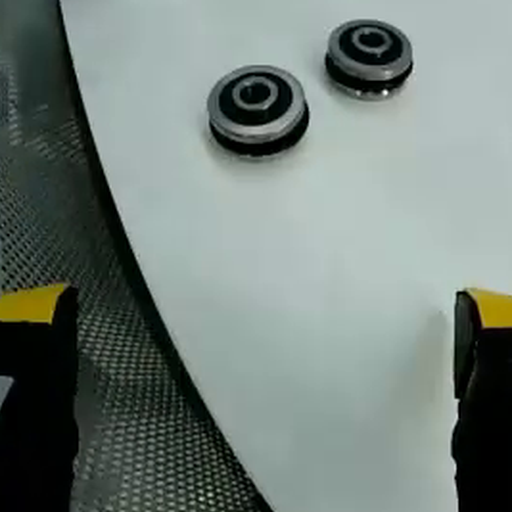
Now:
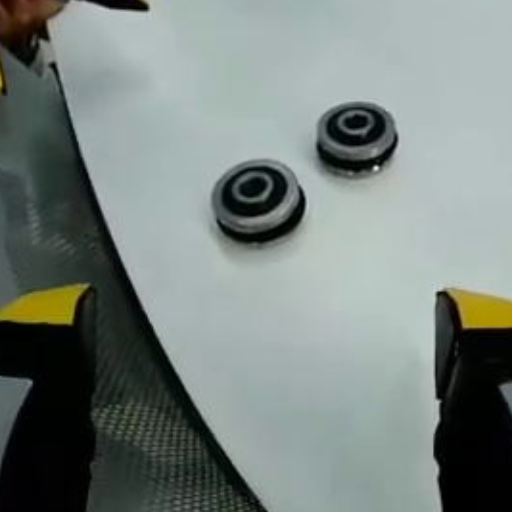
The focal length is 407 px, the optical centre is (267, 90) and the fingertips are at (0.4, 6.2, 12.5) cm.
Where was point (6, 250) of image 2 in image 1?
out of view
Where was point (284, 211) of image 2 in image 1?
[286, 125]
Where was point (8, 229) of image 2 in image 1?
out of view
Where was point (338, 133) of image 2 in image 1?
[351, 48]
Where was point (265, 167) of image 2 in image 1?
[270, 74]
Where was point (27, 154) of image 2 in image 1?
[12, 52]
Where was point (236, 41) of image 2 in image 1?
out of view
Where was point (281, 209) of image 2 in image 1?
[283, 122]
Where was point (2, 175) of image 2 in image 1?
out of view
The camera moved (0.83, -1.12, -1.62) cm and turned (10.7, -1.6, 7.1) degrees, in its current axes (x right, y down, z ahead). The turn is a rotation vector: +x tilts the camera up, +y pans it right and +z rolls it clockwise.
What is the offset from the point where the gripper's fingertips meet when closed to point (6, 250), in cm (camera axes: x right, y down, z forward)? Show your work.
Same point in image 1: out of view, so can't triangulate
Depth ≈ 16.8 cm
Right of the camera ≈ -13.6 cm
Down from the camera ≈ 8.3 cm
From the fingertips = (right, down, depth) - fingertips = (-13.6, 8.3, 16.8) - (0.4, 6.2, 12.5) = (-14.0, 2.1, 4.3) cm
Between the fingers? no
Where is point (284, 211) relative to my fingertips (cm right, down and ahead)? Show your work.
Same point in image 1: (286, 125)
Lens distortion: small
Without the rotation = (286, 125) rotated by (-10.7, 1.6, -7.1) degrees = (307, 200)
Parallax in x = 307 - 284 = 23 px
Pixels from centre = 307 - 267 = 40 px
Depth = (focal length · move right - pixels from centre · move ahead) / parallax = (407 · 0.83 - 40 · (-1.62)) / 23 = (337.81 - (-64.8)) / 23 = 402.61 / 23 = 17.5 cm
Right of the camera ≈ 0.7 cm
Down from the camera ≈ 5.4 cm
From the fingertips = (right, down, depth) - fingertips = (0.7, 5.4, 17.5) - (0.4, 6.2, 12.5) = (0.3, -0.8, 5.0) cm
Between the fingers? no
